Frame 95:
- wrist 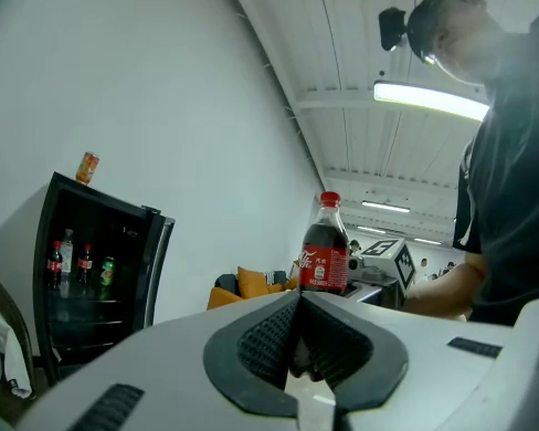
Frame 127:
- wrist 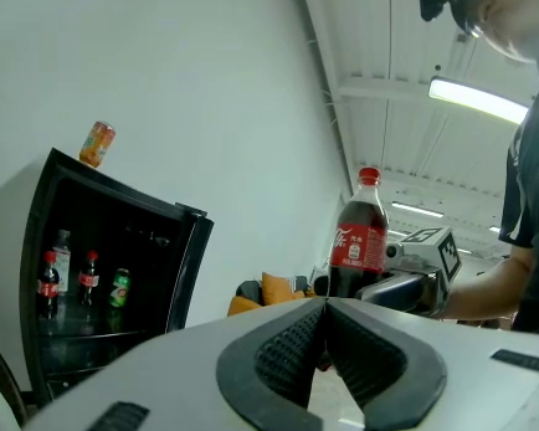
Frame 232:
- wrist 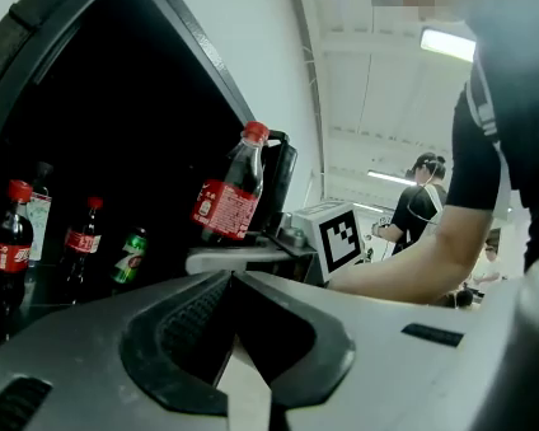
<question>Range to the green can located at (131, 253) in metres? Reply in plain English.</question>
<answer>0.3 m, roughly.</answer>
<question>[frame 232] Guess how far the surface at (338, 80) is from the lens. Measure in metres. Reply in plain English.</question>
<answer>Its depth is about 2.1 m.</answer>
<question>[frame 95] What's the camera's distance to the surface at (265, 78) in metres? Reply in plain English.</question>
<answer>Maybe 1.5 m.</answer>
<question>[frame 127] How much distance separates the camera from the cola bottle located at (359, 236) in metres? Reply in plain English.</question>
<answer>Depth: 0.2 m.</answer>
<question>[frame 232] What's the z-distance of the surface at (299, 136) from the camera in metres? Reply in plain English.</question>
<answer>2.2 m, roughly.</answer>
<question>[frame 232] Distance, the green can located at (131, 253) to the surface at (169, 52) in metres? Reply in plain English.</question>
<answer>Around 0.3 m, point to point.</answer>
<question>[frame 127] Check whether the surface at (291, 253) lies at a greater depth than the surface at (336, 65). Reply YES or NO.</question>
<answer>YES</answer>
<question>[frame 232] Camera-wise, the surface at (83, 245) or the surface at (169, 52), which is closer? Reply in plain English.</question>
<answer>Pretty sure it's the surface at (169, 52).</answer>
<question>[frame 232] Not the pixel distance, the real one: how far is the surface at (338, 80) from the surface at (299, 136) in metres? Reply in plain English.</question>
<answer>It comes to 1.0 m.</answer>
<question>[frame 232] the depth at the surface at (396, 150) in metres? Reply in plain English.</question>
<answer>Around 3.0 m.</answer>
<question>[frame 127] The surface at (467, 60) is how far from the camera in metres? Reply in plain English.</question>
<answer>0.7 m from the camera.</answer>
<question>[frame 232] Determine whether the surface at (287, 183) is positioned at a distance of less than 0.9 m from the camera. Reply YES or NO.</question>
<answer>YES</answer>
